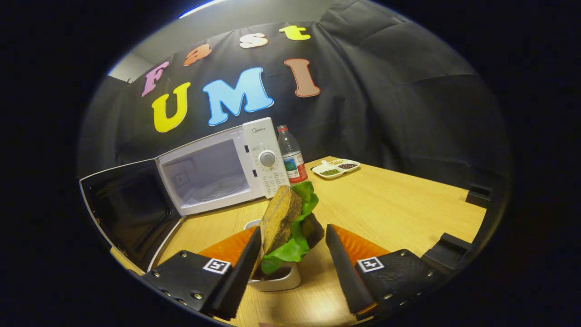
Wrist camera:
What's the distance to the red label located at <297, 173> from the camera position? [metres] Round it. 0.43
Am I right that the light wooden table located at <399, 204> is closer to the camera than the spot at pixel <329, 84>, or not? Yes.
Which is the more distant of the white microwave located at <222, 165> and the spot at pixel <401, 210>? white microwave located at <222, 165>
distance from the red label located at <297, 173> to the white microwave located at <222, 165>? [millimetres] 221
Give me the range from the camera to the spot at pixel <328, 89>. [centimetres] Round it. 69
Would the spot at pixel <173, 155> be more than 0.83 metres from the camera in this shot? No.
